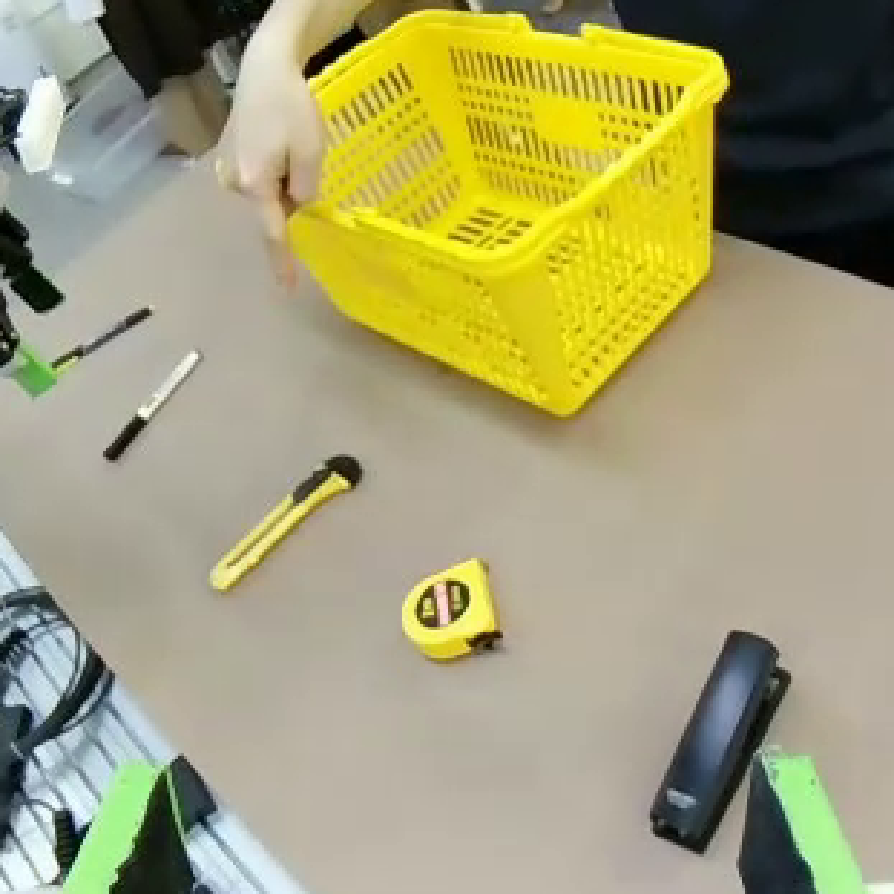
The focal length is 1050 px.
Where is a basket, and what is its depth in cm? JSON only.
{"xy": [501, 202], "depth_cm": 96.5}
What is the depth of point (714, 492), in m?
0.681
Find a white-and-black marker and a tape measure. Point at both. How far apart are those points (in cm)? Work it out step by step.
White-and-black marker: pixel (171, 386), depth ~ 95.7 cm
Tape measure: pixel (452, 619), depth ~ 65.6 cm
Difference in the image plane ~ 31.2 cm
Depth difference = 95.7 - 65.6 = 30.1 cm
Total distance = sqrt(difference in the image plane**2 + depth difference**2) = sqrt(31.2**2 + 30.1**2) = 43.4 cm
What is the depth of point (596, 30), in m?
0.753
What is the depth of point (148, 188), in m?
3.165
